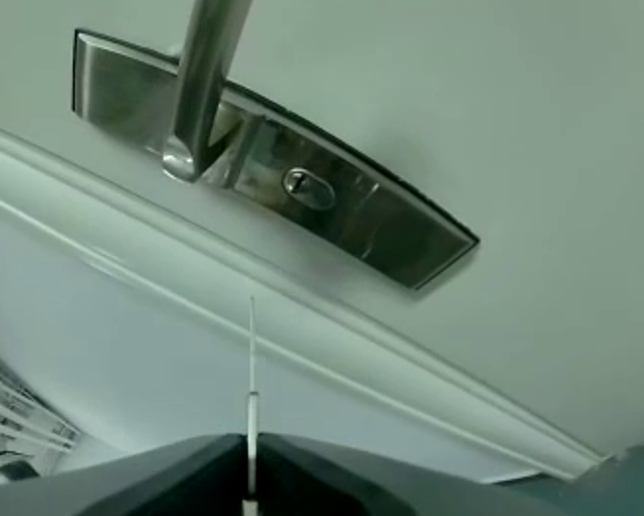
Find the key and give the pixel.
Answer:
(253, 381)

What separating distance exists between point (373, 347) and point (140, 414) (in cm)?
99.9

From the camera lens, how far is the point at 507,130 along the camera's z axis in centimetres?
16.8

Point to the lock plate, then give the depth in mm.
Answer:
[280,164], 192 mm

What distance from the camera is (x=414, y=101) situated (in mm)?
167

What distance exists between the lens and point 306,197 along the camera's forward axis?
20.6 cm

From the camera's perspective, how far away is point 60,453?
8.874 feet

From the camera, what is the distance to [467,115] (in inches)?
6.59

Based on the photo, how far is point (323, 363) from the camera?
333 millimetres

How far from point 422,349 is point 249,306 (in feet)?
0.643

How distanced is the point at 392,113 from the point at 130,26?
0.174 m

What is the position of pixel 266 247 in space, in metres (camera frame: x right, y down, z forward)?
(-0.047, -0.010, 0.256)

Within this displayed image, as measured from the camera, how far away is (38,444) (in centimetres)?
201.9

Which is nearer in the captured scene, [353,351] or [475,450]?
[353,351]

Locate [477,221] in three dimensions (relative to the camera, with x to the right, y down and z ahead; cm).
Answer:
(11.1, -2.7, 21.1)

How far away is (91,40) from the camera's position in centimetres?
14.0

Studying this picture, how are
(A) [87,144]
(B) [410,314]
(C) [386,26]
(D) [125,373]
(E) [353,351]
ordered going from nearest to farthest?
1. (C) [386,26]
2. (A) [87,144]
3. (B) [410,314]
4. (E) [353,351]
5. (D) [125,373]

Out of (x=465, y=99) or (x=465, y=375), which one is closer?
(x=465, y=99)

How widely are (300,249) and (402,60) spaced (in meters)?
0.155
